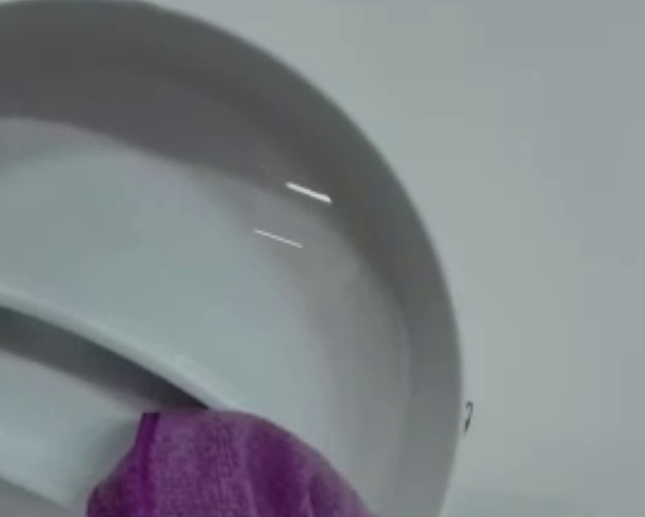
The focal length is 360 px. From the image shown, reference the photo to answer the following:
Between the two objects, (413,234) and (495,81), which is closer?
(413,234)

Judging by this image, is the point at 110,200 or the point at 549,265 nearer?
the point at 110,200

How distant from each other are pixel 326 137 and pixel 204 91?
47 mm

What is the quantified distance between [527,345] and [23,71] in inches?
15.50

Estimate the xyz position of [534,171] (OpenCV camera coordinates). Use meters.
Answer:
(0.181, -0.079, 0.312)

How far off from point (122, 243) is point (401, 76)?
0.240 metres

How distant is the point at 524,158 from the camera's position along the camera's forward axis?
0.308 metres

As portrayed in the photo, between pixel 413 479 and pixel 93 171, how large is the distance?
19.8 centimetres

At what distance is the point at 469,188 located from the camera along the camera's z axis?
0.294m

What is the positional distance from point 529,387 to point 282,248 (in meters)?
0.300

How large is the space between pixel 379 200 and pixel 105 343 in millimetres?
126

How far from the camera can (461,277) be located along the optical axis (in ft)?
0.972

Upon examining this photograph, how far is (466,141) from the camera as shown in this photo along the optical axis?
292mm

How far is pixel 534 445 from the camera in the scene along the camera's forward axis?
1.098ft

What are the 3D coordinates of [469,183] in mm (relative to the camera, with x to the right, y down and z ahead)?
(114, -60, 294)

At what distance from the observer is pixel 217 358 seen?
6.01 inches

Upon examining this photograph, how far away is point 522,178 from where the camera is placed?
308 millimetres

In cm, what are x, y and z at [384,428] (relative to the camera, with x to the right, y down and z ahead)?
(3.2, 7.9, 16.5)

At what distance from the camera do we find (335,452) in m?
0.166

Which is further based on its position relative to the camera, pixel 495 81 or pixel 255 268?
pixel 495 81

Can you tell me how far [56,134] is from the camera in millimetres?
127
